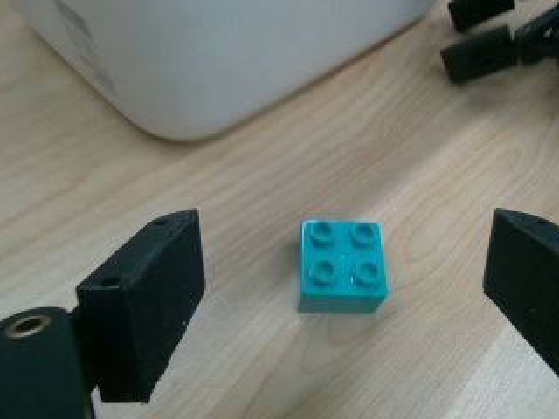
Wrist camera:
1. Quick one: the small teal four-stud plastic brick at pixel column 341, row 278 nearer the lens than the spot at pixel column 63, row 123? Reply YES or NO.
YES.
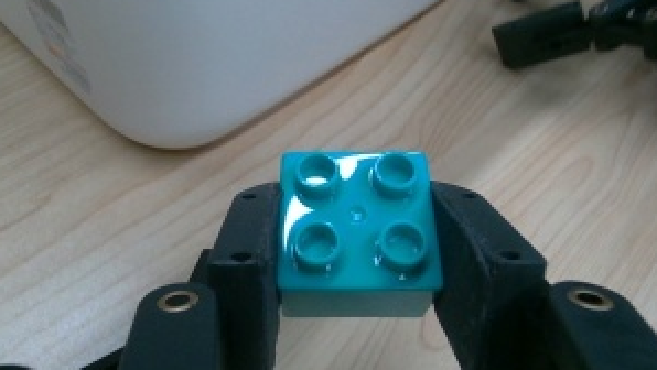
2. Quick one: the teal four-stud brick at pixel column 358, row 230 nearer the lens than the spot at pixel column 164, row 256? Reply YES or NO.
YES.
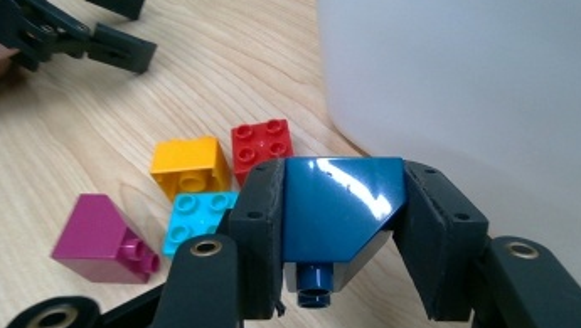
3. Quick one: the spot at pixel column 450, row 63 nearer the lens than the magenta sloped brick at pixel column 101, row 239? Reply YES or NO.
YES.
